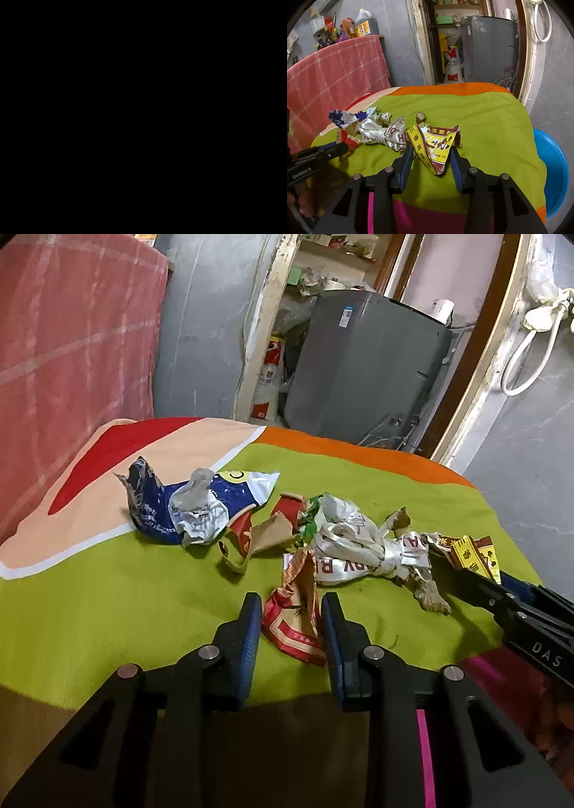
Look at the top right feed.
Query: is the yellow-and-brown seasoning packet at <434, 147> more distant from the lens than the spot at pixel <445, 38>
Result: No.
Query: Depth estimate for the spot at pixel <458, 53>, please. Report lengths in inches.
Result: 50.0 in.
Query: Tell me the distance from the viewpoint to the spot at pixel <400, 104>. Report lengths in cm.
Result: 23.5 cm.
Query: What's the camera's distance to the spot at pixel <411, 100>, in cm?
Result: 23.7 cm.
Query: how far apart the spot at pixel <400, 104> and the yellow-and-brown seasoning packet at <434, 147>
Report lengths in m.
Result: 0.153 m.
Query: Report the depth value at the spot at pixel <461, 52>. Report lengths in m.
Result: 1.253 m.
